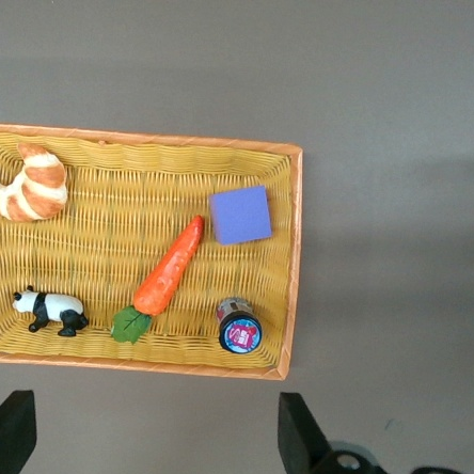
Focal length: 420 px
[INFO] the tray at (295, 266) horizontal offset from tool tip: 14.2cm right.
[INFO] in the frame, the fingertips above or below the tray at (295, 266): Below.
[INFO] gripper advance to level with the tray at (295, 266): 32.6cm.
